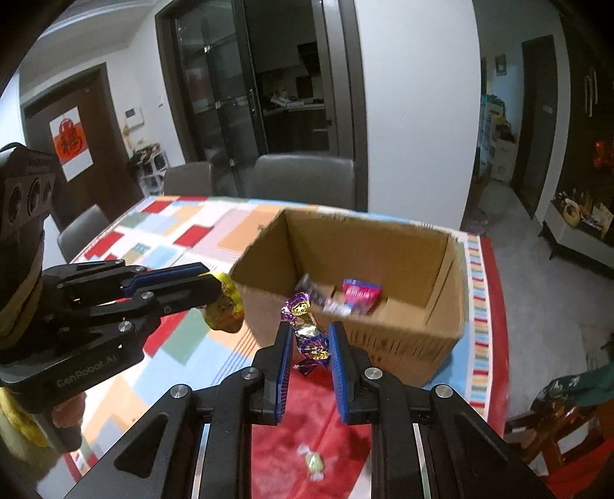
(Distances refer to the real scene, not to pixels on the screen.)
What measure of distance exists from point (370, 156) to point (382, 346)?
4.090ft

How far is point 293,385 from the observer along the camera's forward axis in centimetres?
29.2

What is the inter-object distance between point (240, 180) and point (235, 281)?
1847 millimetres

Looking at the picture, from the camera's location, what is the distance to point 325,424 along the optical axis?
0.810 feet

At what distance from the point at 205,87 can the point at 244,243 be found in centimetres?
166.9

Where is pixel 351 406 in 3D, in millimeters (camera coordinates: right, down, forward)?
(14, 47, 68)

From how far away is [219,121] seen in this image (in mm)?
1497

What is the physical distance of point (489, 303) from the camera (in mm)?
334

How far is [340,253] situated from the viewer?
0.342 meters

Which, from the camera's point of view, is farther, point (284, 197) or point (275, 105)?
point (275, 105)

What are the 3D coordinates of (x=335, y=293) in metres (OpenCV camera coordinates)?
(0.042, 0.048, 0.394)

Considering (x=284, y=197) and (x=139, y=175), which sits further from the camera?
(x=139, y=175)

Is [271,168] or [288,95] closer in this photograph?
[271,168]

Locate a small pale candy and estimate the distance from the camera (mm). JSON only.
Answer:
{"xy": [314, 463], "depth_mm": 202}

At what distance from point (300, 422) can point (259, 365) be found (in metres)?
0.230

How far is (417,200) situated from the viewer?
125.7 cm

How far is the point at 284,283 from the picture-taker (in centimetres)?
37.1

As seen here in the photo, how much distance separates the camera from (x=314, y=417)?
256 millimetres

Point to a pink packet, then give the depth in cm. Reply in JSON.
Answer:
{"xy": [361, 294], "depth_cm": 34.8}
